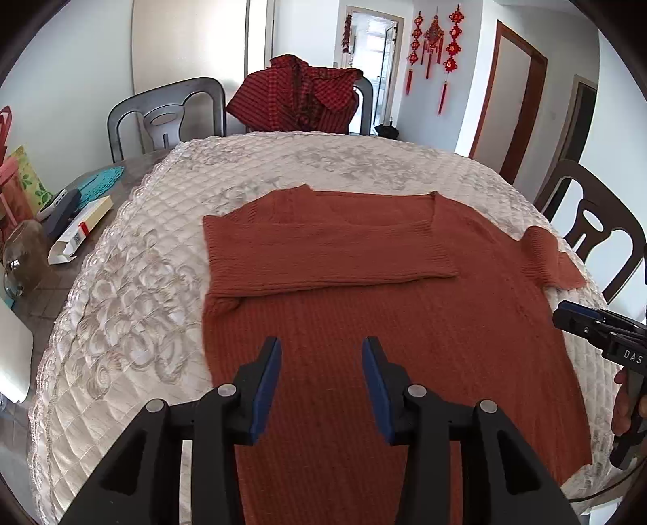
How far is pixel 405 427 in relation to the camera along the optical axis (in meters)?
0.063

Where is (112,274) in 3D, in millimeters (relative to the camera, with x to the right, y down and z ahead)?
(-209, -4, 188)

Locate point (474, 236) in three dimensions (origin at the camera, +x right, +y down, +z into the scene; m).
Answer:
(0.184, -0.049, 0.251)

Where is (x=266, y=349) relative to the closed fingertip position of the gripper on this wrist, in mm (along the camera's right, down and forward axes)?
(-22, -4, -29)

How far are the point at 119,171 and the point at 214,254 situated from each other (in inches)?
17.99

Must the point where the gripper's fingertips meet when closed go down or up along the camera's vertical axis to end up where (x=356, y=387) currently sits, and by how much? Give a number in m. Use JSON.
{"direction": "down", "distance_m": 0.029}

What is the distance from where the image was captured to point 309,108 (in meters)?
0.630

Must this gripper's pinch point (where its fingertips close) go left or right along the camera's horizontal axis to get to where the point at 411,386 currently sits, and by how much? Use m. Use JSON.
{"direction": "right", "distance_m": 0.032}

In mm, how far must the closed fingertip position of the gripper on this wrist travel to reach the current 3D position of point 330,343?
24

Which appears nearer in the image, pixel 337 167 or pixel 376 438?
pixel 376 438

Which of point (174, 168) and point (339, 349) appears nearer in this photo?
point (339, 349)

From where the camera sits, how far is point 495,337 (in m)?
0.156

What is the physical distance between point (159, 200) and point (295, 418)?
12.54 inches

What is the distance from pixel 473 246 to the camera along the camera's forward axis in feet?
0.770

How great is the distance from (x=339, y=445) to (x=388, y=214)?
0.237 meters

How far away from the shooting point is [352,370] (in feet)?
0.460

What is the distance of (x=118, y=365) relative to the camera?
131 mm

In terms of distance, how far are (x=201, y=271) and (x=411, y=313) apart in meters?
0.175

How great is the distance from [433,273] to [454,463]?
0.494ft

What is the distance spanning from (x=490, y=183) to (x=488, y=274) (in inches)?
14.82

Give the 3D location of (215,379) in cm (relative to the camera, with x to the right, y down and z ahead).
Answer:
(-6.2, 6.1, 13.1)

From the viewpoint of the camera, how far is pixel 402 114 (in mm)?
2565

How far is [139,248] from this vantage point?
0.215 metres

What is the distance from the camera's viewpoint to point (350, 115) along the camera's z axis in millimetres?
647

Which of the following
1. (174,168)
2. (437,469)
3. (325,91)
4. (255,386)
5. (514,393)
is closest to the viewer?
(437,469)

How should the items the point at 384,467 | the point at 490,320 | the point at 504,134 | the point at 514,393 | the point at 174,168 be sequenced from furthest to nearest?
the point at 504,134
the point at 174,168
the point at 490,320
the point at 514,393
the point at 384,467

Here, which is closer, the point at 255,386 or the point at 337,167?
the point at 255,386
